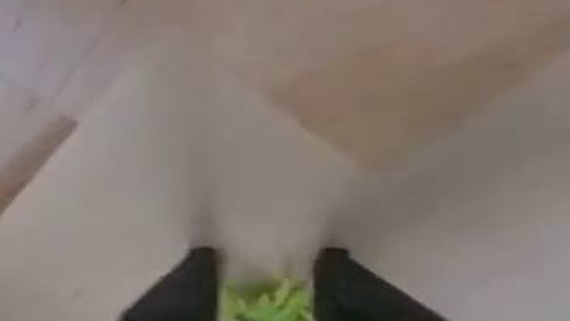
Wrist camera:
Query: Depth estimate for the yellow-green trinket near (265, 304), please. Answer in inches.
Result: It's roughly 4.4 in from the lens.
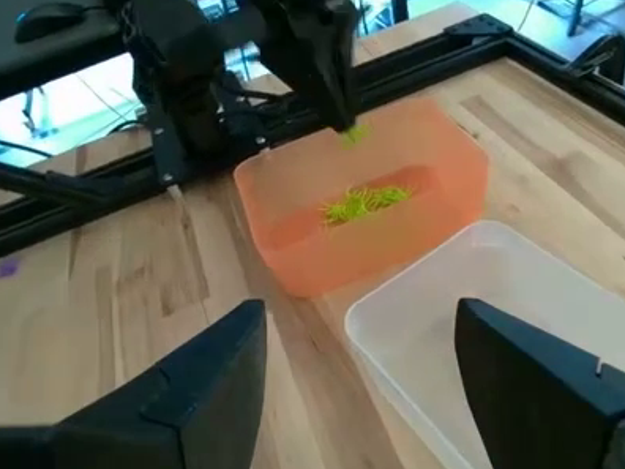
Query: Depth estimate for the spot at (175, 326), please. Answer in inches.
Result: It's roughly 16.7 in from the lens.
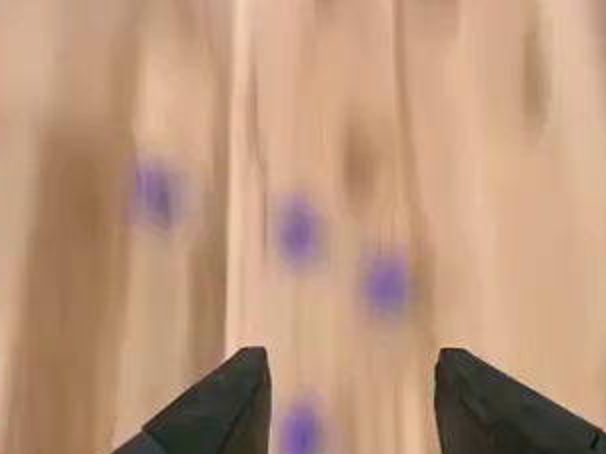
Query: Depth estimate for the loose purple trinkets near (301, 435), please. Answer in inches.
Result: It's roughly 10.7 in from the lens.
